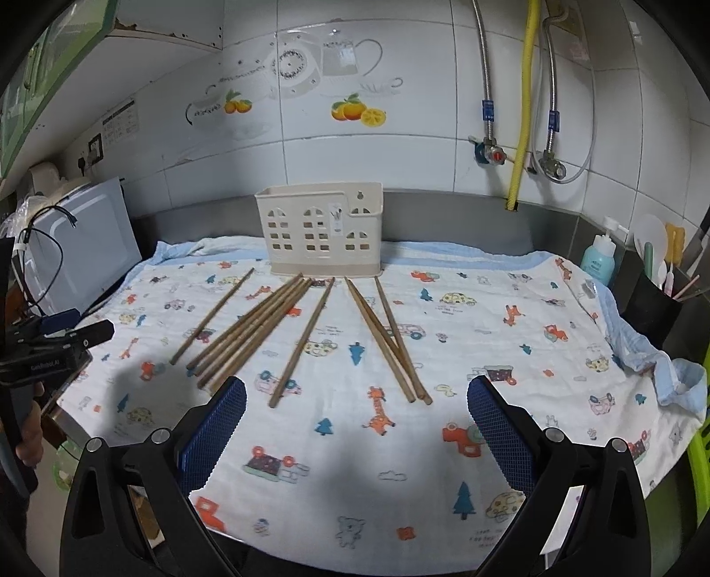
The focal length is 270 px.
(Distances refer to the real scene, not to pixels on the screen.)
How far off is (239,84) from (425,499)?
692 millimetres

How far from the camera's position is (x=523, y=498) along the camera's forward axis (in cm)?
15.0

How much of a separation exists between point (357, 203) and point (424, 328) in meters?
0.23

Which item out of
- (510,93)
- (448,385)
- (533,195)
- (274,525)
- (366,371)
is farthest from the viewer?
(533,195)

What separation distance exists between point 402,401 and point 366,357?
0.224ft

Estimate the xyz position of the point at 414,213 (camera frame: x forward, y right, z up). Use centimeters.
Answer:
(49.3, 11.5, 16.9)

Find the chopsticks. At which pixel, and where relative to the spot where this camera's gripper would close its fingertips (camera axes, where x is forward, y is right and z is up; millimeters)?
[254,326], offset (215, -134, 3)

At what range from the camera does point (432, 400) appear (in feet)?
0.81

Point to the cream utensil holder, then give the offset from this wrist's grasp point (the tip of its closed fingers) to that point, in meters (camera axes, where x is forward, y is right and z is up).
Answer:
[322,229], offset (0.270, -0.049, 0.146)

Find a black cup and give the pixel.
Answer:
[652,306]

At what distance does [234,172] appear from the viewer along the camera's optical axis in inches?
19.72

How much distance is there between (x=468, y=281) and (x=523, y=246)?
206 millimetres

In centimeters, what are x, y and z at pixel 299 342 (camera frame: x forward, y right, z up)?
(31.8, -6.5, -4.9)

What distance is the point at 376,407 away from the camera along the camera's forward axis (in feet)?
0.81

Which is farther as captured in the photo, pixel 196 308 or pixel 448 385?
pixel 196 308

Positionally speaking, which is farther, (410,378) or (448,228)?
(448,228)

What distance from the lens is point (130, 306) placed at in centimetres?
40.5

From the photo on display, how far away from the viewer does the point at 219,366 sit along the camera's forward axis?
0.29 meters

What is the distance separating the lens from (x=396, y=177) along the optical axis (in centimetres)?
48.3

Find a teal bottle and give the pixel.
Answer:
(599, 262)

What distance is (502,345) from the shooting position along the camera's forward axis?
11.88 inches
